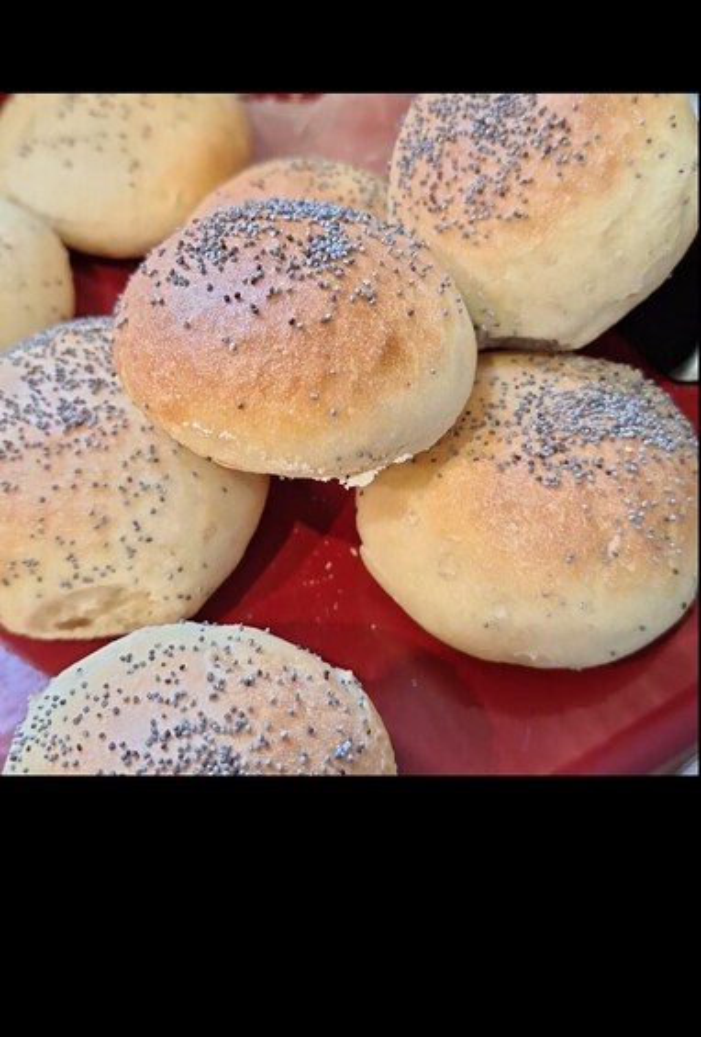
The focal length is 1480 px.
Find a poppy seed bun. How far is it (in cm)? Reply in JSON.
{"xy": [294, 342], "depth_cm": 33.5}
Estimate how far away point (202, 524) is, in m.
0.374
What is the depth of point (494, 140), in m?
0.383
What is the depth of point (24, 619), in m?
0.370
